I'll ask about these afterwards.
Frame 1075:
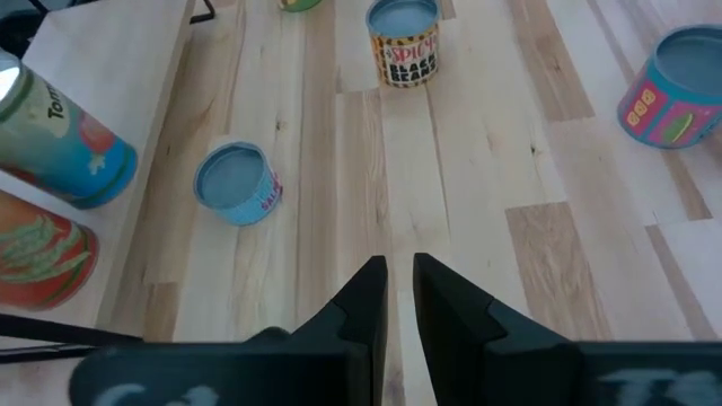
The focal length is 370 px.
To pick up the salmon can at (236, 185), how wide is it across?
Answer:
7.4 centimeters
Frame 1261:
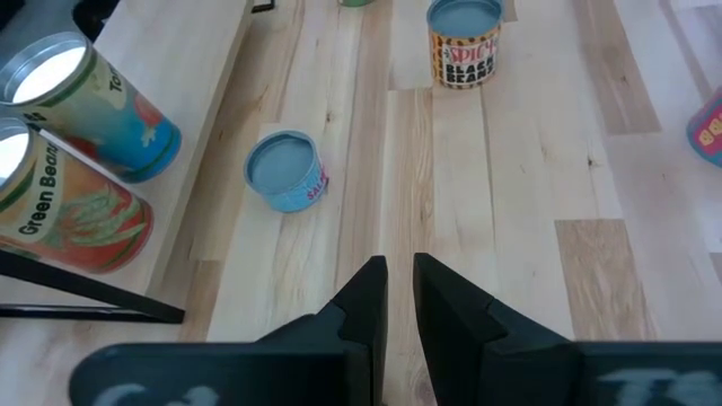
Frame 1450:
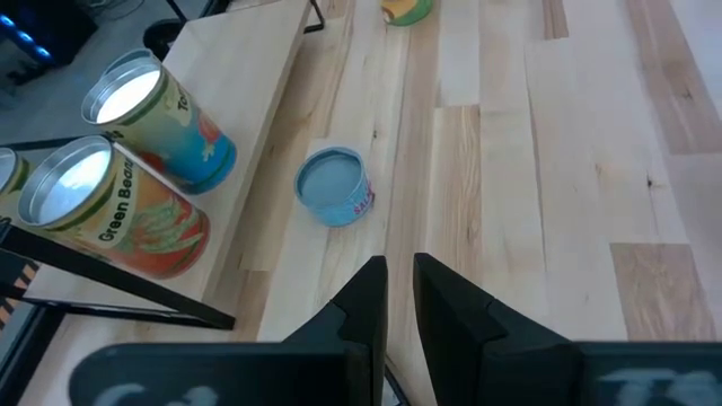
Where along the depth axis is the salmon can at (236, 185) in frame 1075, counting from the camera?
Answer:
30.7 centimeters
